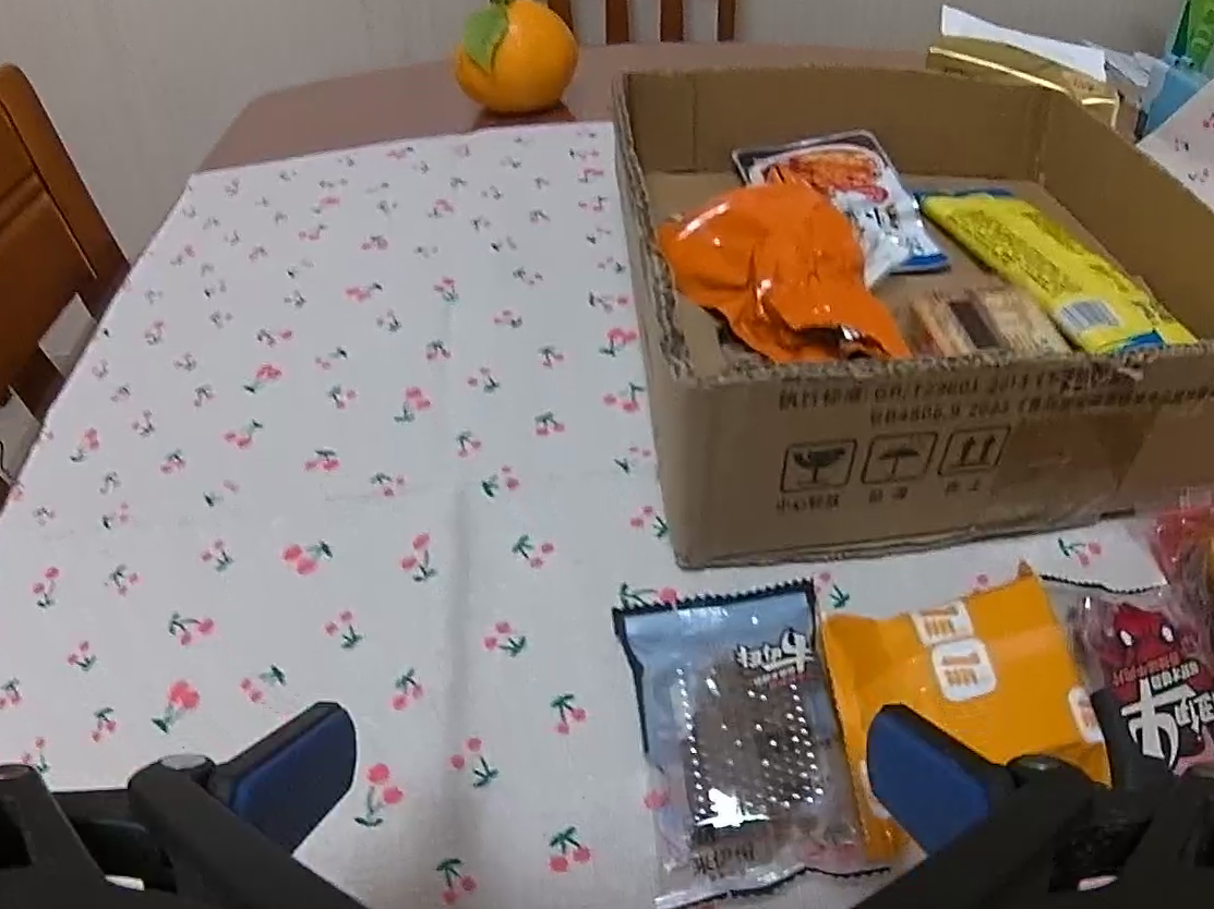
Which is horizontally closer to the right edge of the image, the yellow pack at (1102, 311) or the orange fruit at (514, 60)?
The yellow pack.
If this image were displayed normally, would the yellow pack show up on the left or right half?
Right.
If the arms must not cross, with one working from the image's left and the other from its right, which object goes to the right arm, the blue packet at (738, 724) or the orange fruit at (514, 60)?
The blue packet.
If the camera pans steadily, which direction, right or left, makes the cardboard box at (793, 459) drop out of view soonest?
Left.
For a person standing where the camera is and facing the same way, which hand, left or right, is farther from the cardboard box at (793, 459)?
Left.
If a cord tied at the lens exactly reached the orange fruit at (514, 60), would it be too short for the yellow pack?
No.
